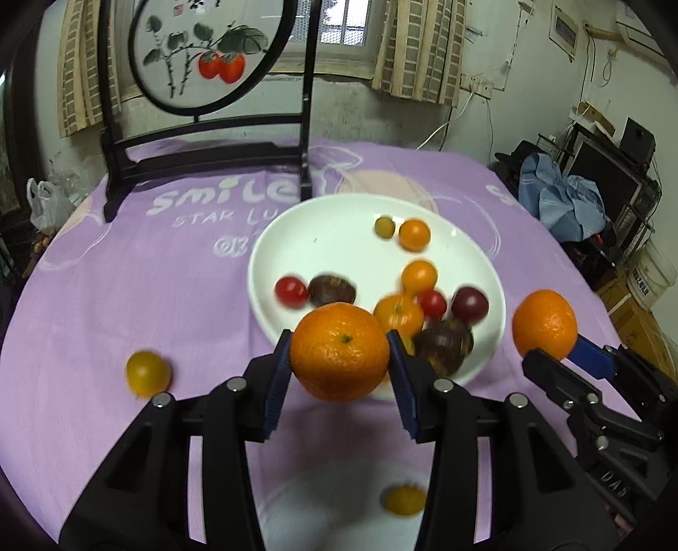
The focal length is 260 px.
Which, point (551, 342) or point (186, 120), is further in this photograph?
point (186, 120)

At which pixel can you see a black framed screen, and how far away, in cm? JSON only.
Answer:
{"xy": [204, 85], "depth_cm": 26.2}

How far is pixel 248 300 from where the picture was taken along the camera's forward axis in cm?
23.0

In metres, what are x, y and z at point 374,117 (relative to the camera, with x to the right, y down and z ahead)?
(0.142, -0.606, 0.911)

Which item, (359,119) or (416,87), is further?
(359,119)

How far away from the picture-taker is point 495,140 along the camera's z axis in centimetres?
100.9

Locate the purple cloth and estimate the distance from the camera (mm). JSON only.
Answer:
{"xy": [127, 276], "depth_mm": 225}

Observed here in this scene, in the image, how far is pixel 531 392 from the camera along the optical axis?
0.603 feet

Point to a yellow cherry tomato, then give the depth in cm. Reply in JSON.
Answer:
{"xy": [148, 373], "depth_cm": 14.3}

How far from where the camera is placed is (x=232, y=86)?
0.863 ft

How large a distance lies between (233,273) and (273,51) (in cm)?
27.0

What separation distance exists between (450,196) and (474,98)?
2.931 ft

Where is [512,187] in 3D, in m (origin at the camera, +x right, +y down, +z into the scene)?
(0.785, -0.370, 0.943)

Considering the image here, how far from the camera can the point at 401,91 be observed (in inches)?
25.92

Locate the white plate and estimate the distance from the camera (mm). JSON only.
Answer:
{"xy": [322, 237], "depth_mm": 299}

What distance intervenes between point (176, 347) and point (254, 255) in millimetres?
112

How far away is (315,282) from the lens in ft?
0.73

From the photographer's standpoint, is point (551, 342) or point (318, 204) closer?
point (551, 342)

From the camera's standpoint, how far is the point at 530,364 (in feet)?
0.34

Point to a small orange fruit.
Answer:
(405, 500)

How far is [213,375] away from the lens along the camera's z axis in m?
0.18

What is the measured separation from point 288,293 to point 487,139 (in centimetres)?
128.3
